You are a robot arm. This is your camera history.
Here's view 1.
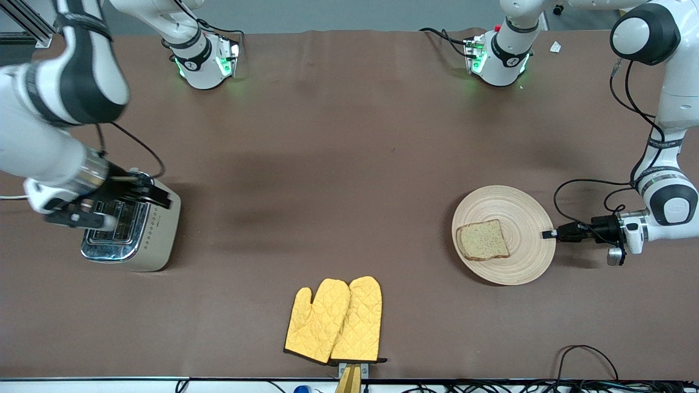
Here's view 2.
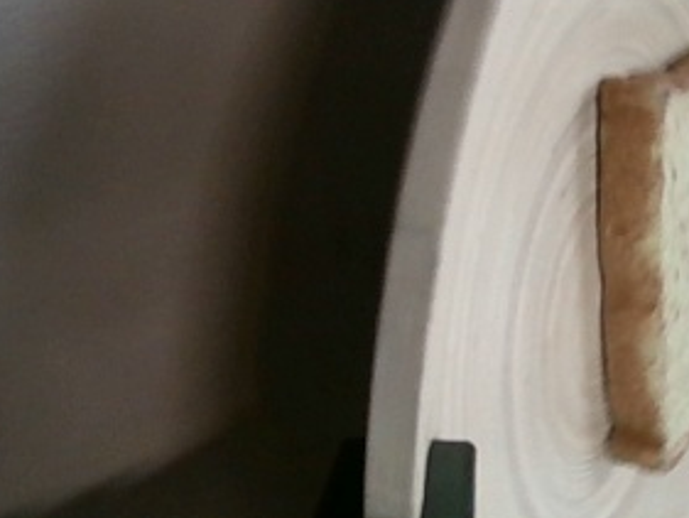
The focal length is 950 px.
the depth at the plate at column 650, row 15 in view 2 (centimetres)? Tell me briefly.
Roughly 25.3 centimeters from the viewpoint.
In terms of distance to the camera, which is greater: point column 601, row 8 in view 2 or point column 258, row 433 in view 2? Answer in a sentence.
Point column 601, row 8 in view 2 is further away.
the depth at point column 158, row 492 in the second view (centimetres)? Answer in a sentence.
It's roughly 16.0 centimeters from the lens.
